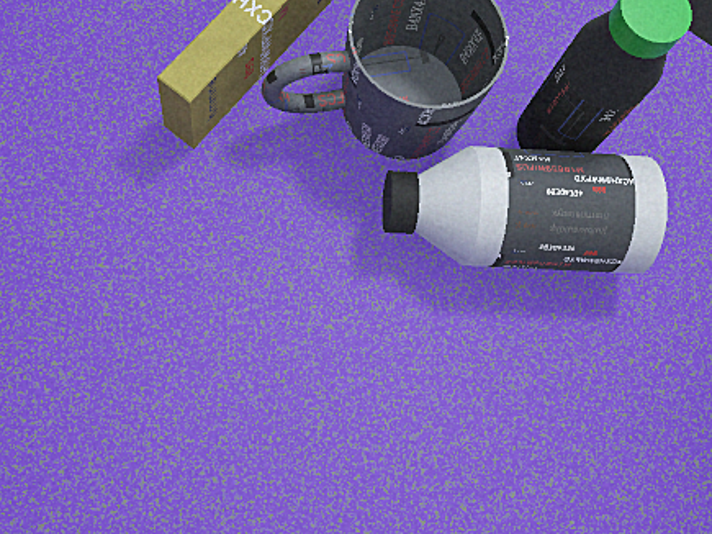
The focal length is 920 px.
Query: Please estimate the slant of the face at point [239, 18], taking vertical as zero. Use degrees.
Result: Around 90°.
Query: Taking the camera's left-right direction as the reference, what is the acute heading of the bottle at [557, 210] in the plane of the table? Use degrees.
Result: Around 1°.
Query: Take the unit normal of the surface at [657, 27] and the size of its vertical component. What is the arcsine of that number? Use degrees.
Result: Around 90°.
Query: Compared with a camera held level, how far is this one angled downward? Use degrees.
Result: Around 72°.
